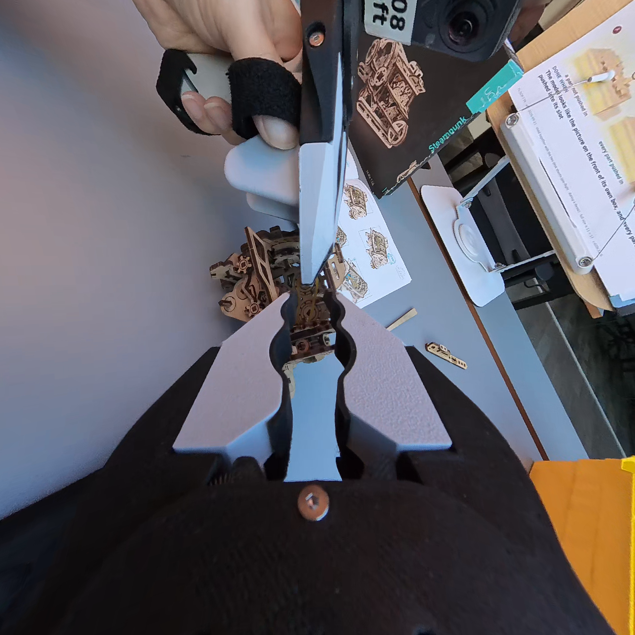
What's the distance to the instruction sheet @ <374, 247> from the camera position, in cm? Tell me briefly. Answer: Looks like 32.2 cm.
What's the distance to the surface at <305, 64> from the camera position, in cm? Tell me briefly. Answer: Looks like 11.3 cm.
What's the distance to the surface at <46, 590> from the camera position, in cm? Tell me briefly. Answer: Looks like 4.3 cm.
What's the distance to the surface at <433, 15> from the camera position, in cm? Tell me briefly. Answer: Looks like 14.1 cm.
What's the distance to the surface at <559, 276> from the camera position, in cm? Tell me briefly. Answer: Looks like 140.1 cm.
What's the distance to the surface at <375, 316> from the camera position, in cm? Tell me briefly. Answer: Looks like 28.9 cm.
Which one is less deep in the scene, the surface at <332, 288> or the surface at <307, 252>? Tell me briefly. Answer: The closer one is the surface at <307, 252>.
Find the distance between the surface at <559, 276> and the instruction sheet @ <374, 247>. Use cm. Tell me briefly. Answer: About 162.1 cm, straight-line.
